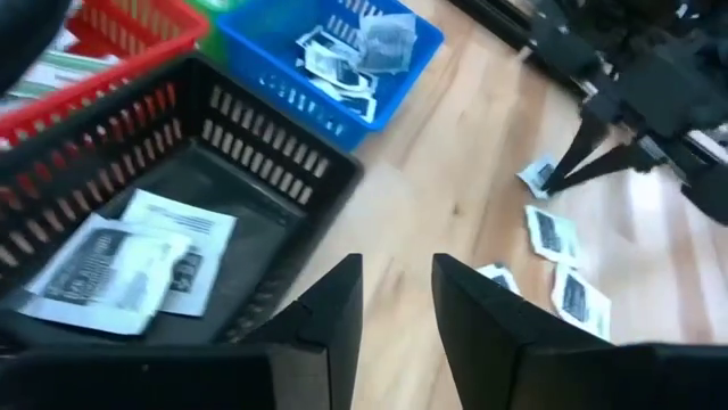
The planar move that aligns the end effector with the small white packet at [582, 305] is 160 mm right and 115 mm down.
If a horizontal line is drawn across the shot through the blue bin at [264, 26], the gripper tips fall below it.
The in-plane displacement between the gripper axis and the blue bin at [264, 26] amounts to 80 mm left and 86 mm up.
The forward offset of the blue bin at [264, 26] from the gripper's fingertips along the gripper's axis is 180 mm.
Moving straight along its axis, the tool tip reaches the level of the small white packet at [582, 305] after 149 mm.
